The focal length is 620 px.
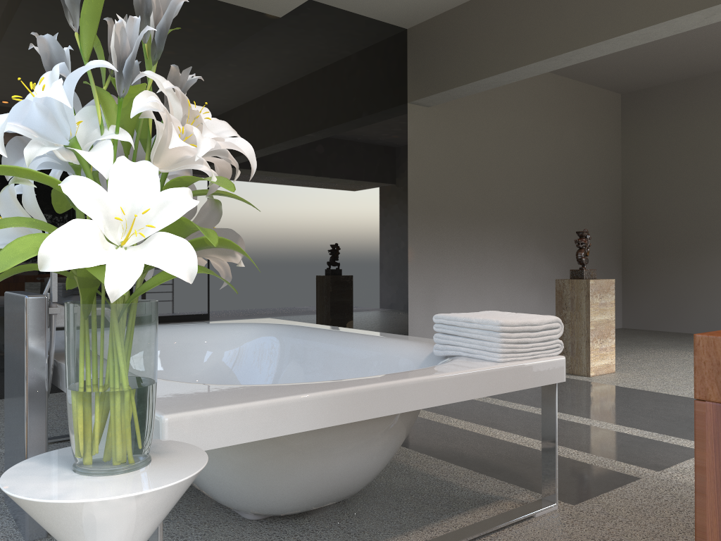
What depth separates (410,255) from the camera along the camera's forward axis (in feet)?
19.0

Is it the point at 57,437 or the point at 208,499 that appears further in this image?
the point at 57,437

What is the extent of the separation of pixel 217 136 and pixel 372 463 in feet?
4.02

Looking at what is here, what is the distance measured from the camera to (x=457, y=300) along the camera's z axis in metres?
6.18

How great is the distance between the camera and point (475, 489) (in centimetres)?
222

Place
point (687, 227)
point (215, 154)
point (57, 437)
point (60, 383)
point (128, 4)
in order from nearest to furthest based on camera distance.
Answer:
point (215, 154), point (60, 383), point (57, 437), point (128, 4), point (687, 227)

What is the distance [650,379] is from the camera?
4374 millimetres

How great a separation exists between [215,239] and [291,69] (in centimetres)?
439

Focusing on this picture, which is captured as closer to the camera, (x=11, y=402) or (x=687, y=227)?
(x=11, y=402)

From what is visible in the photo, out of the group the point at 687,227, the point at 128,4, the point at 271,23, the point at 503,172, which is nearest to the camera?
the point at 128,4

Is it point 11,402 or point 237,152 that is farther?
point 237,152

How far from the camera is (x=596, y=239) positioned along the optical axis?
7.66m

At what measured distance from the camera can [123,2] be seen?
4233 mm

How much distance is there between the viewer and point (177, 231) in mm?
998

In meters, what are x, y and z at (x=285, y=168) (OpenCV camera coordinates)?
(-0.60, -0.77, 5.00)

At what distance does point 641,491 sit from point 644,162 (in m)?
6.47

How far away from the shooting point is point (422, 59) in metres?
5.63

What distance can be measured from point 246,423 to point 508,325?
0.91 meters

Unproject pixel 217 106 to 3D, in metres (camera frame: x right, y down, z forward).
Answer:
(-1.07, -1.17, 4.64)

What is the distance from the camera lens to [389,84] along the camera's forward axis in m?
5.66

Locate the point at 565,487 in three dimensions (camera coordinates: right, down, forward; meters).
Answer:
(0.74, 0.80, 2.25)

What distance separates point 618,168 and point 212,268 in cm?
567

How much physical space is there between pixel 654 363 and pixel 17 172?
17.1 ft
